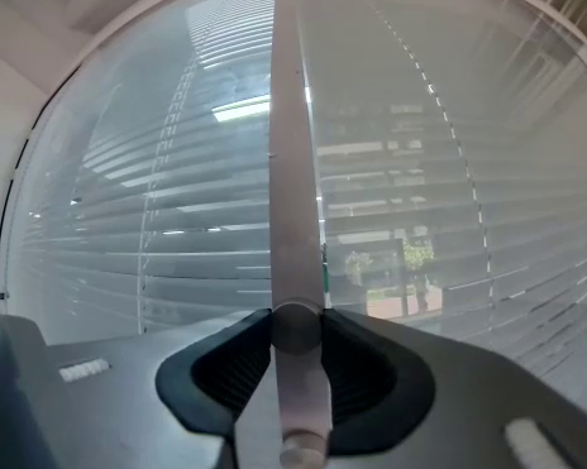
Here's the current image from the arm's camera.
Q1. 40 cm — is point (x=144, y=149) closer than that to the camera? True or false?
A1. true

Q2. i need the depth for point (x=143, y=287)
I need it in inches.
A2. 6.5 in.

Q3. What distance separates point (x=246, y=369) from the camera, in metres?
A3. The camera is 0.082 m from point (x=246, y=369).

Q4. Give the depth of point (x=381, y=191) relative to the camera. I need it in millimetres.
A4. 147 mm.

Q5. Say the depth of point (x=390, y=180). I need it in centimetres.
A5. Estimated at 14.6 cm.

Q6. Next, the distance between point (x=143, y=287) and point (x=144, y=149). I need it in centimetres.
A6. Looks like 17.4 cm.

